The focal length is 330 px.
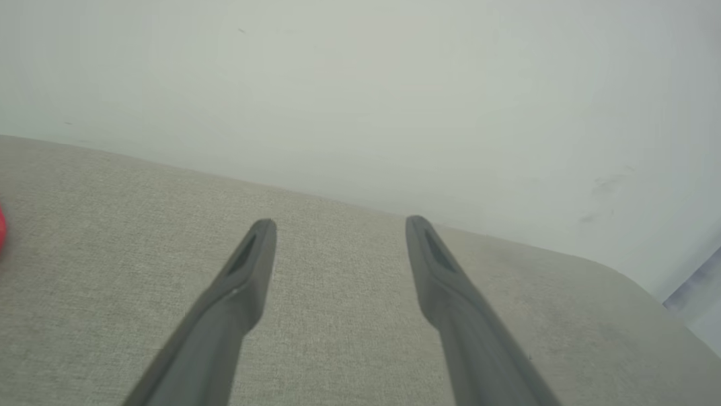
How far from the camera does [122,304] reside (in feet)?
0.724

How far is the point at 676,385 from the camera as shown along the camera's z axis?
0.356 meters

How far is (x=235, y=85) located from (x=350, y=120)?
207mm

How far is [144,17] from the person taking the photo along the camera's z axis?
485 millimetres

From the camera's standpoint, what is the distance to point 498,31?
56.4 centimetres

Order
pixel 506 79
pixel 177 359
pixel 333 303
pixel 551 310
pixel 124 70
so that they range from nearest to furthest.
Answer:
pixel 177 359, pixel 333 303, pixel 551 310, pixel 124 70, pixel 506 79

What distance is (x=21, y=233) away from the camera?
24.2cm

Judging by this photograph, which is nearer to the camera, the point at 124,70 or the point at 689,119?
the point at 124,70

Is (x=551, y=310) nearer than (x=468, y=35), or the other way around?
(x=551, y=310)

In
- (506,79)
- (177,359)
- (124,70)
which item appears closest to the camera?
(177,359)

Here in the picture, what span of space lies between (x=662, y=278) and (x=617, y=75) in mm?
711

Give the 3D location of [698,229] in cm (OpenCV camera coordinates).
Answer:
(94.1, 7.5, 88.3)

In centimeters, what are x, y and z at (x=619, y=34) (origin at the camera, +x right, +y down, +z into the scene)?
(48.1, -31.3, 59.5)

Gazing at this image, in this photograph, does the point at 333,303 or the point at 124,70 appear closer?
the point at 333,303

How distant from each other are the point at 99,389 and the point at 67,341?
1.58 inches

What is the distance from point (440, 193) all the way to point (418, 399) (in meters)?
0.518

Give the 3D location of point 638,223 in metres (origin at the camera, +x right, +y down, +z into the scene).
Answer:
(0.719, 0.054, 0.837)

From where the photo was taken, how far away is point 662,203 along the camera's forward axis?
81.5cm

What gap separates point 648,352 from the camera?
1.285ft

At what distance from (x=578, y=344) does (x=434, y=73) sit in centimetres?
46.0

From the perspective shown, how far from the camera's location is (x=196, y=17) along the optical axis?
1.621 ft

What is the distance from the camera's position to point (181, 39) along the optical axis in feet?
1.661

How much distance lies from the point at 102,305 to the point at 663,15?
0.930 m
